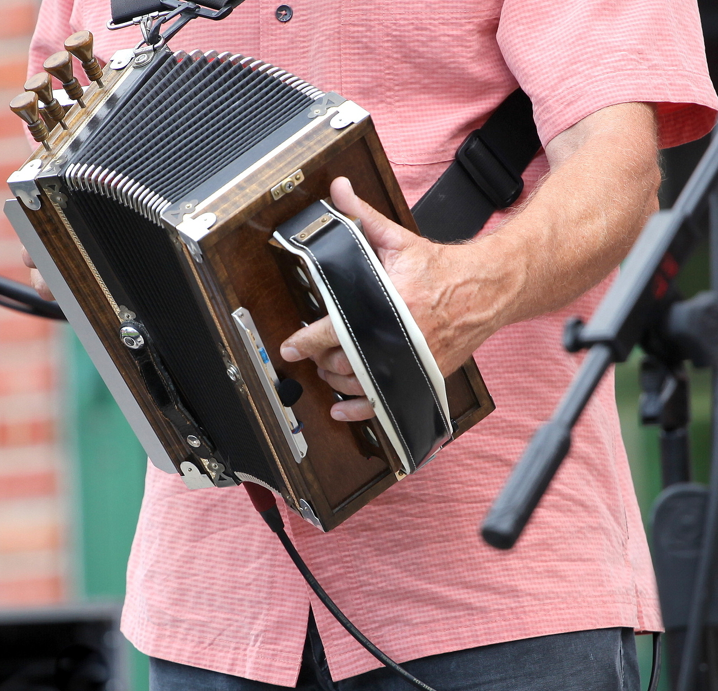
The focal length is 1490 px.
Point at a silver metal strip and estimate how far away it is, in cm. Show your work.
Position in the image: (269, 382)
Endpoints: (239, 308), (301, 461)
Size in pixels = sqrt((301 - 239)**2 + (461 - 308)**2) = 165 px
Physical size ~ 13.3 cm
Distance from the camera = focal length * physical size / size in pixels = 1490 * 13.3 / 165 = 120.1 cm
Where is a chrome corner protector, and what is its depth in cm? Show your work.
Position in the image: (195, 232)
Endpoints: (192, 258), (200, 213)
Size in pixels = sqrt((200 - 192)**2 + (258 - 213)**2) = 46 px
Physical size ~ 3.6 cm
Distance from the camera = focal length * physical size / size in pixels = 1490 * 3.6 / 46 = 116.6 cm
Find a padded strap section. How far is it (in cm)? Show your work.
Position in the image: (372, 329)
Endpoints: (310, 206), (434, 452)
Size in pixels = sqrt((434 - 310)**2 + (452 - 206)**2) = 275 px
Physical size ~ 21.4 cm
Distance from the camera = focal length * physical size / size in pixels = 1490 * 21.4 / 275 = 115.9 cm
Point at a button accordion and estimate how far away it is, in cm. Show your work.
Position in the image: (232, 272)
Endpoints: (67, 46), (386, 488)
Size in pixels = sqrt((386 - 67)**2 + (488 - 46)**2) = 545 px
Physical size ~ 45.5 cm
Distance from the camera = focal length * physical size / size in pixels = 1490 * 45.5 / 545 = 124.4 cm
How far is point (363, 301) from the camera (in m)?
1.148
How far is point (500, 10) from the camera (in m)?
1.349
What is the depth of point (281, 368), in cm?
121.3
